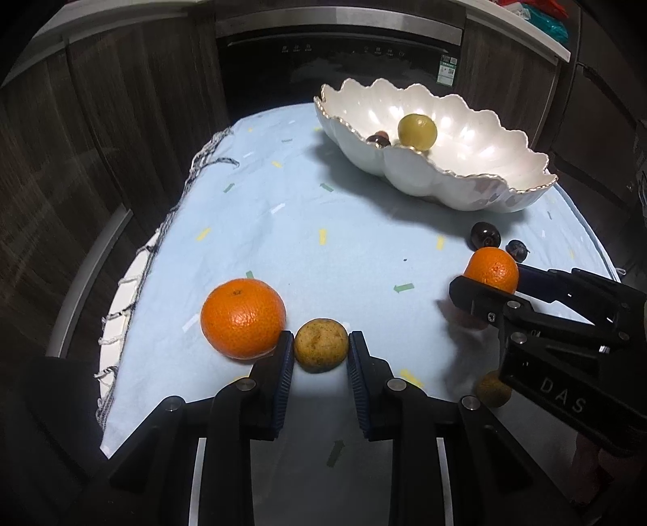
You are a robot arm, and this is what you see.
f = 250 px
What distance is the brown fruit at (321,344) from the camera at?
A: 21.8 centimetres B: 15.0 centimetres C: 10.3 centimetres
C
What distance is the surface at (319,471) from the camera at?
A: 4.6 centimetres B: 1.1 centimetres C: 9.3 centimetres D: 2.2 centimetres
C
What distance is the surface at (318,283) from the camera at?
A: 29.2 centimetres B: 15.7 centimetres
B
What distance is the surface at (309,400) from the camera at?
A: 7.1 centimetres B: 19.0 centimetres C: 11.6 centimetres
C
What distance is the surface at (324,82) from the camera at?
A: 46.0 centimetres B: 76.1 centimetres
A
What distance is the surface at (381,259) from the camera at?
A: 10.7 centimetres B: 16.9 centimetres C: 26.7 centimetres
B
